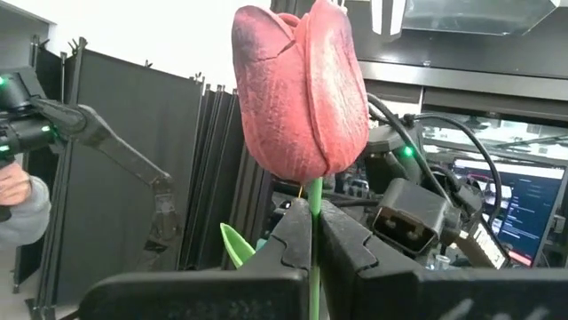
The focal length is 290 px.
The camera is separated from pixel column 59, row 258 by 1.83 meters.
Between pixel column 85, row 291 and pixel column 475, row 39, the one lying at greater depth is pixel column 475, row 39.
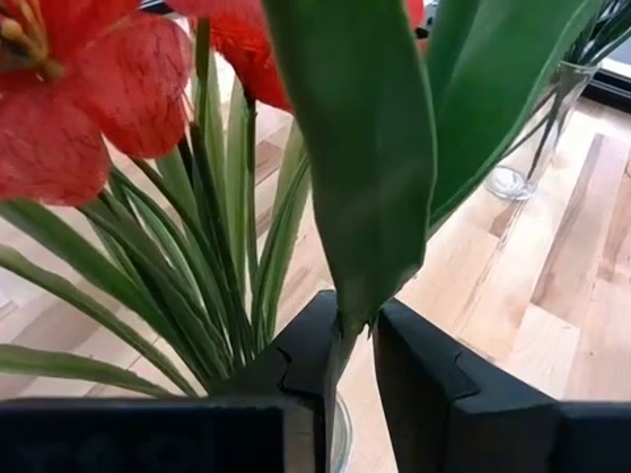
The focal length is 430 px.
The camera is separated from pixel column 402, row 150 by 0.07 meters.
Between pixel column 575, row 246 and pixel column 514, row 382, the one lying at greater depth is pixel column 575, row 246.
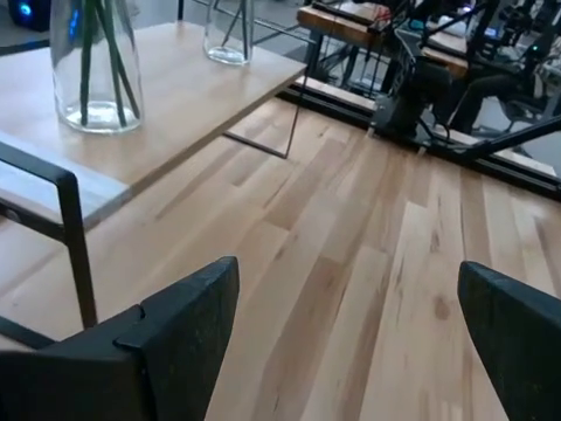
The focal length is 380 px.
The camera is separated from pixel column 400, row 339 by 0.37 meters.
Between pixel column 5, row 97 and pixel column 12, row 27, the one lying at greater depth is pixel column 12, row 27.
